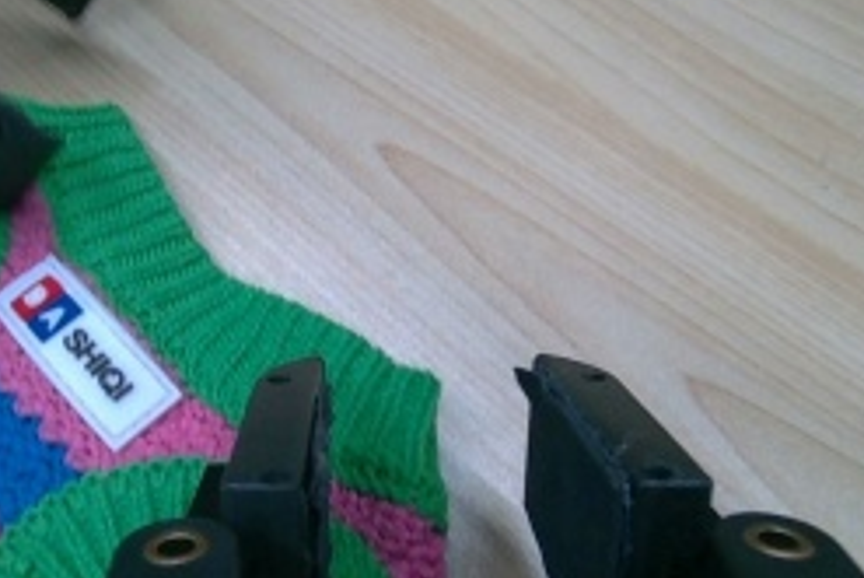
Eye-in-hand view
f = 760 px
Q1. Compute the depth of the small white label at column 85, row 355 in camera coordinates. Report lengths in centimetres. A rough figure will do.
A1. 13

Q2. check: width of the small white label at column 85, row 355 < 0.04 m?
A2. Yes.

